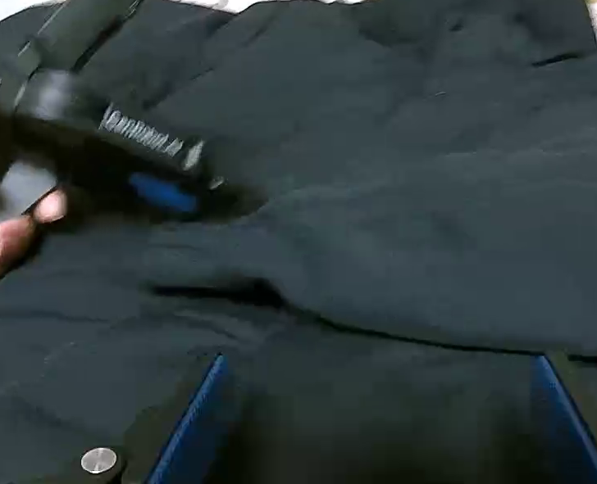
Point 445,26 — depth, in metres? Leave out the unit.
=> 0.463
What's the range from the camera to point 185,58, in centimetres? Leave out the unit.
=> 45.9
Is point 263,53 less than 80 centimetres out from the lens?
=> yes
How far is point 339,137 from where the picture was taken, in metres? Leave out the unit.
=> 0.361
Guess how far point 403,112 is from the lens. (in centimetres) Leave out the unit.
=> 38.7
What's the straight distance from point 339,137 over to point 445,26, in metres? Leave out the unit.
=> 0.211
